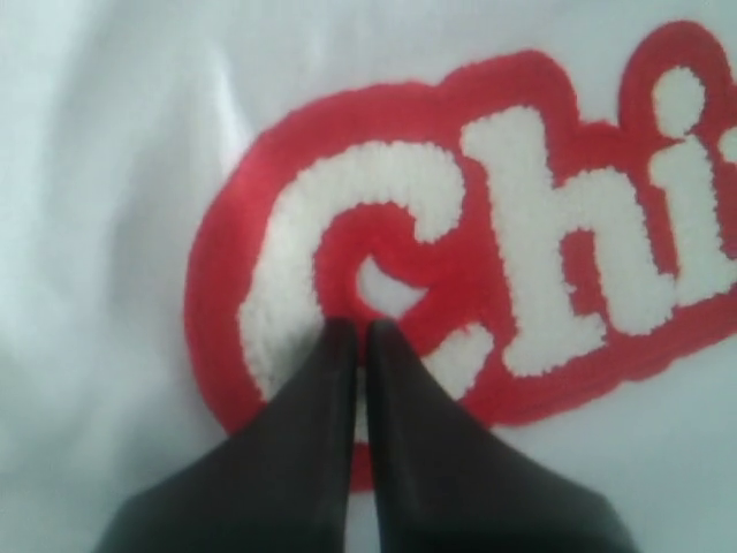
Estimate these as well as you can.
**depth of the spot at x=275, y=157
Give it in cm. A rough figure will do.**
12 cm

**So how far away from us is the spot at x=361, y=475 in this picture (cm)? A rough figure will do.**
13 cm

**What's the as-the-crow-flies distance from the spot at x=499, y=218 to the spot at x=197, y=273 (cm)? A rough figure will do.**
7 cm

